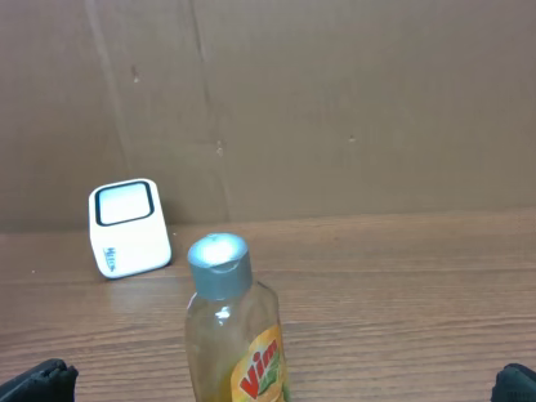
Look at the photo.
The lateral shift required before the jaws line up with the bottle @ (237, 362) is 1.3 in left.
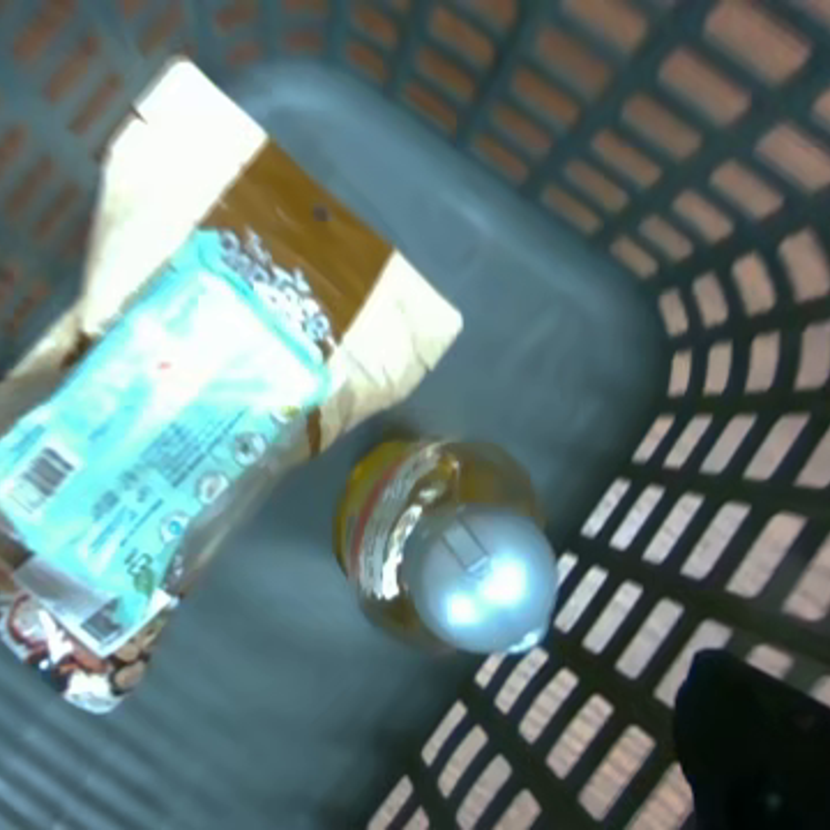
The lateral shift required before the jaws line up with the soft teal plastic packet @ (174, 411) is 1.9 in left.
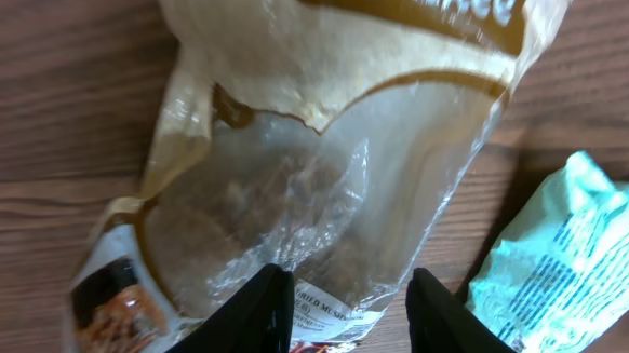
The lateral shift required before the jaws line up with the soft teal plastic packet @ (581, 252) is 4.0 in right.
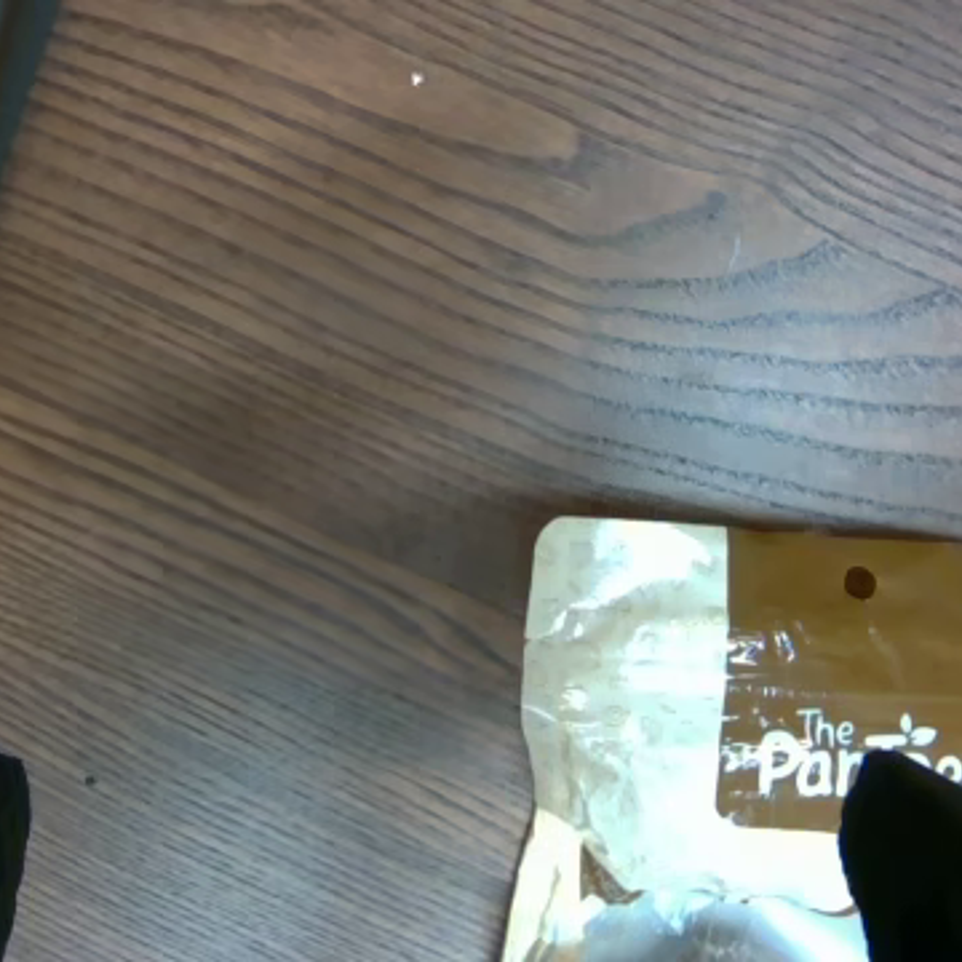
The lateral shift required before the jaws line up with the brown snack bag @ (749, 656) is 2.9 in right.
